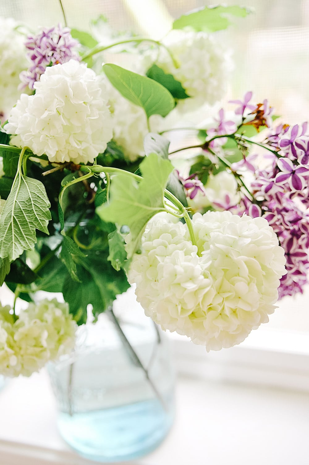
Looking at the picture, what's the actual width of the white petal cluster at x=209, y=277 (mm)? about 90 mm
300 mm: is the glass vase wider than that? no
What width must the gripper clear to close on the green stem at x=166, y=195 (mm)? about 3 mm
